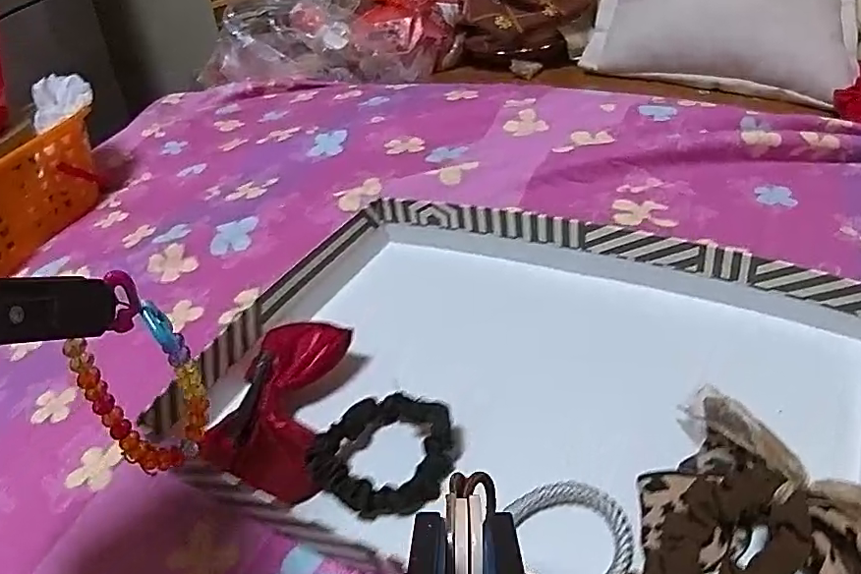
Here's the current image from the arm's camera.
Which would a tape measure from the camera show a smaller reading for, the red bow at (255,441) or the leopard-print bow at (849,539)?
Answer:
the leopard-print bow
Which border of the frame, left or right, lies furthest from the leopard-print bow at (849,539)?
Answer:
left
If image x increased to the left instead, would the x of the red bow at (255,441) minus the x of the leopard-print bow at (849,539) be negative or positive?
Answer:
positive
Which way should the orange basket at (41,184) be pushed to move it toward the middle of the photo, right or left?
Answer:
right
